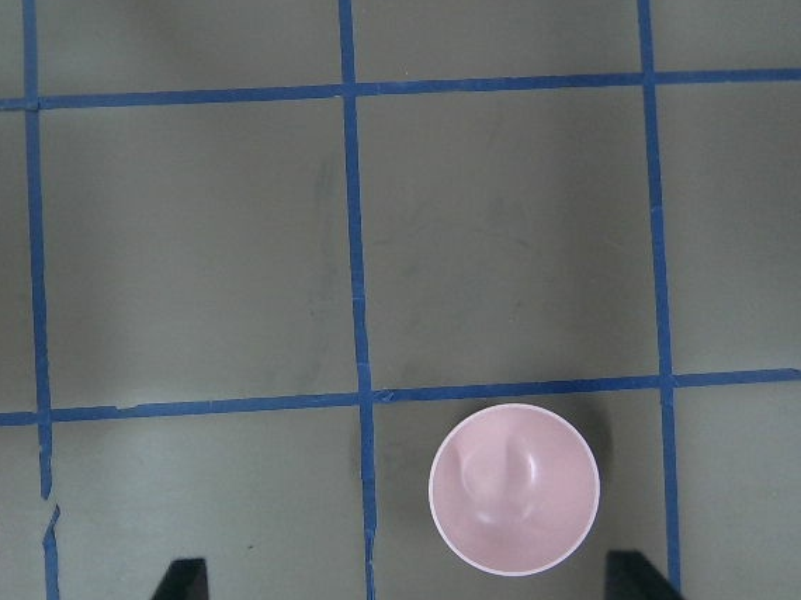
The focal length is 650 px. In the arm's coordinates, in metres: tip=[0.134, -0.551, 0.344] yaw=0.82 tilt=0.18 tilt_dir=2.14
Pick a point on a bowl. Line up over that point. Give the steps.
Bowl: pixel (515, 486)
Where the gripper would land: (356, 439)
Offset right in the picture ≈ 0.122 m
Offset up in the picture ≈ -0.040 m
Picture right, in the arm's axes = (cos(yaw), sin(yaw)) = (cos(0.82), sin(0.82)) = (0.682, 0.731)
Picture up, in the arm's axes = (-sin(yaw), cos(yaw)) = (-0.731, 0.682)
Move = offset right × picture right + offset up × picture up = 0.122 × (0.682, 0.731) + (-0.040) × (-0.731, 0.682) = (0.112, 0.062) m
Goal = tip + move = (0.134, -0.551) + (0.112, 0.062) = (0.246, -0.489) m
Length of the move = √(0.112² + 0.062²) = 0.128 m
Already lined up (within 0.02 m)? 0.128 ≥ 0.02, so no
